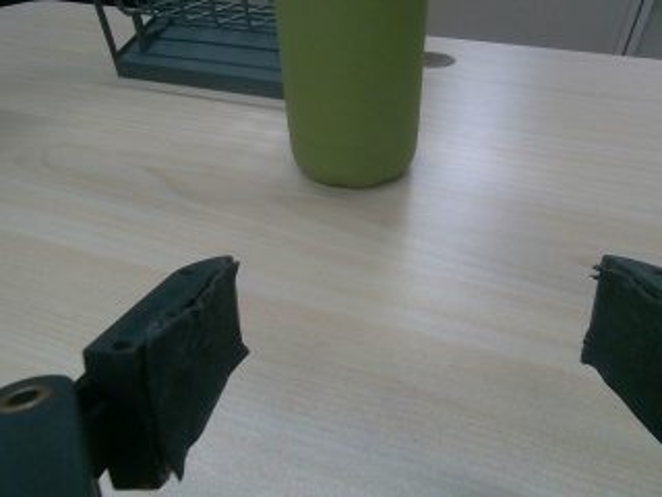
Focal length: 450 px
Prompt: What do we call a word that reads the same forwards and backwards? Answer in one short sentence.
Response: It is called a palindrome.

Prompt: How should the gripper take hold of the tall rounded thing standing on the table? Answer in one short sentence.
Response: Close the jaws gently around its sides and keep it upright while lifting.

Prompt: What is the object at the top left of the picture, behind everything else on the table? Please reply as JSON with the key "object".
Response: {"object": "dark rack with a wire mesh"}

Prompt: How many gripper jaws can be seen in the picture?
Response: Two jaws

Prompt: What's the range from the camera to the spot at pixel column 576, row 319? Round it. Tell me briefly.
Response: Close to 0.16 m.

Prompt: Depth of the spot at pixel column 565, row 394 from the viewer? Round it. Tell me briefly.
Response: Approximately 0.14 m.

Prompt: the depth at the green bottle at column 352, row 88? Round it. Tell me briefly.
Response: Roughly 0.20 m from the viewpoint.

